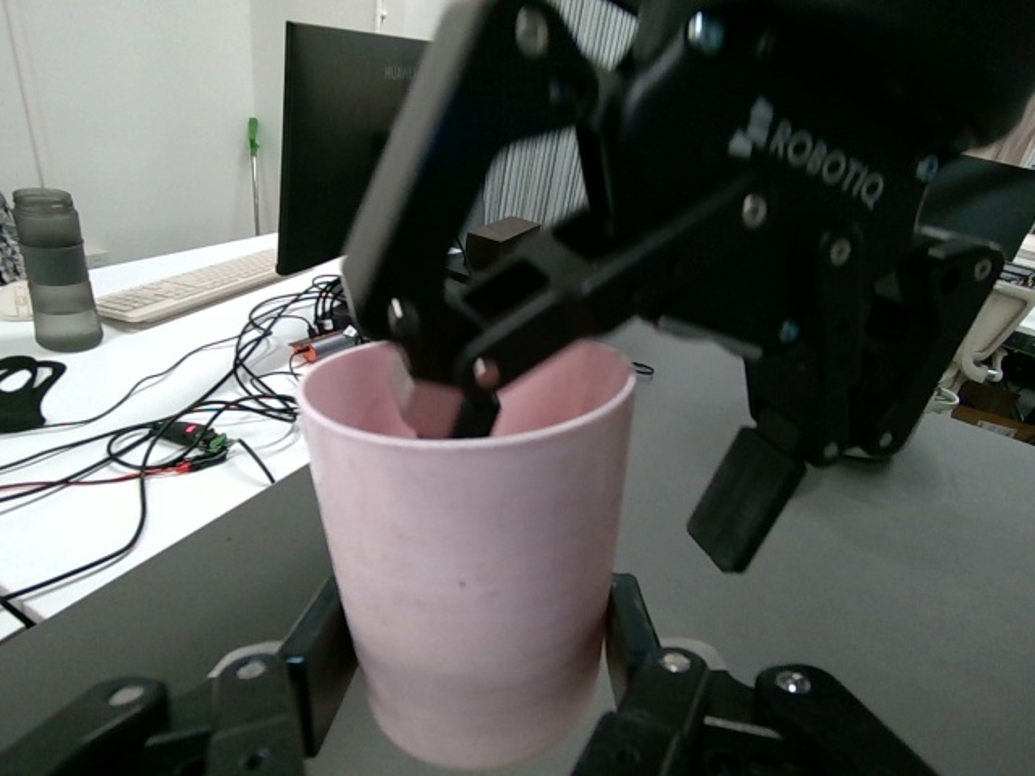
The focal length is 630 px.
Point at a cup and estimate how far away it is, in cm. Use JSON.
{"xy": [473, 545], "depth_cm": 10.3}
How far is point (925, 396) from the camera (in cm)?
18.2
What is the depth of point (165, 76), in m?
2.122
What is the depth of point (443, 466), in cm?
9.7
